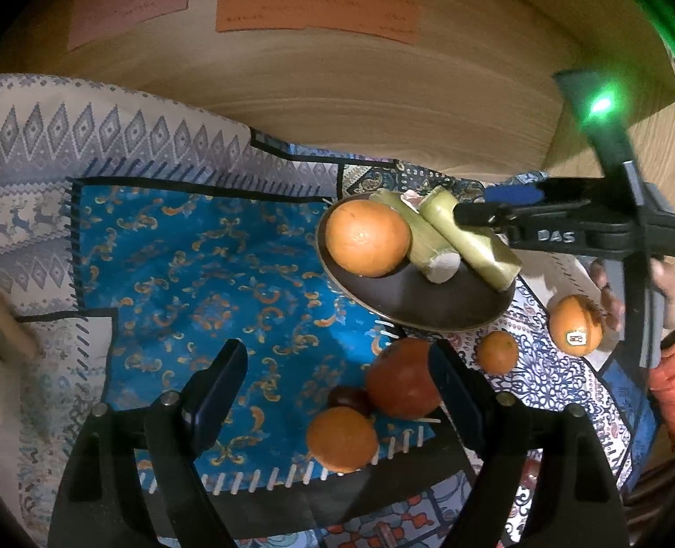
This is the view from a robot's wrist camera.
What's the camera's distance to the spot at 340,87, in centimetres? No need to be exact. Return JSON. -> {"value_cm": 24}
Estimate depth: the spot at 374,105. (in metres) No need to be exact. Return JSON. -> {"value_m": 0.26}
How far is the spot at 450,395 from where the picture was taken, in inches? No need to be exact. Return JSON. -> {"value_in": 3}
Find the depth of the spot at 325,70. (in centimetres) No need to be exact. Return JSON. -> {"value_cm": 22}
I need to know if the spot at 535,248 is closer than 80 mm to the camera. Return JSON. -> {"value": false}
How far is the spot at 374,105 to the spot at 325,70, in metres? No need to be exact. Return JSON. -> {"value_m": 0.07}
